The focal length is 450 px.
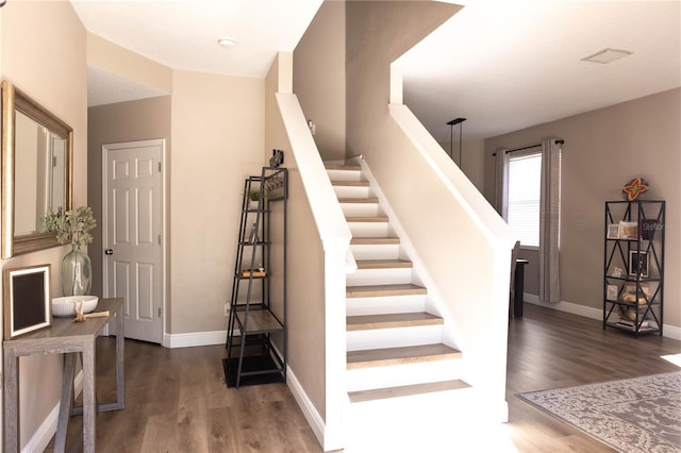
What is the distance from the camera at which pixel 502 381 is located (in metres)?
2.75

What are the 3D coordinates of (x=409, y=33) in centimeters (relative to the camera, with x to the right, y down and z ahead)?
(58, -163, 384)

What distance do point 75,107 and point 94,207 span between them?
1971mm

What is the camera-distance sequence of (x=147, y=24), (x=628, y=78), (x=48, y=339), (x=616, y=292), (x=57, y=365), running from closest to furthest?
(x=48, y=339), (x=57, y=365), (x=147, y=24), (x=628, y=78), (x=616, y=292)

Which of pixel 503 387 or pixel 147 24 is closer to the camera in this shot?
pixel 503 387

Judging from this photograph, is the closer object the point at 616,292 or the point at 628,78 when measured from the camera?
the point at 628,78

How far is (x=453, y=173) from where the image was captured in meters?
3.24

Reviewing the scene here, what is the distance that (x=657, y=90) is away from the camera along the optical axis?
473 cm

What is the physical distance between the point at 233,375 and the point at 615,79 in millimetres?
4385

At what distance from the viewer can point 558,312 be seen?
6016 mm

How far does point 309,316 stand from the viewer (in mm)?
2840

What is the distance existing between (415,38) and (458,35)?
0.42 meters

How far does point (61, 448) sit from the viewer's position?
2.29 m

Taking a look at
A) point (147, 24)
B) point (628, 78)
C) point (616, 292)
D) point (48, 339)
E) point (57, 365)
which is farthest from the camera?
point (616, 292)

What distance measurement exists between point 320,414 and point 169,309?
2438mm

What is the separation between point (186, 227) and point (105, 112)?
1.53 metres

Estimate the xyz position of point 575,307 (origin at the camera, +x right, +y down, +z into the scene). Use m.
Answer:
(3.03, 1.05, 5.87)

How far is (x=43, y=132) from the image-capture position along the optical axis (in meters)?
2.42

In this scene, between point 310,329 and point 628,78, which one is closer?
point 310,329

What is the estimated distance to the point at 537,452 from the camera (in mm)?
2453

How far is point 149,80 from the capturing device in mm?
4105

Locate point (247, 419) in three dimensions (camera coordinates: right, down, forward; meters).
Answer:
(-0.58, 1.20, 2.83)

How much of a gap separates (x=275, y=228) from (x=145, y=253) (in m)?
1.55
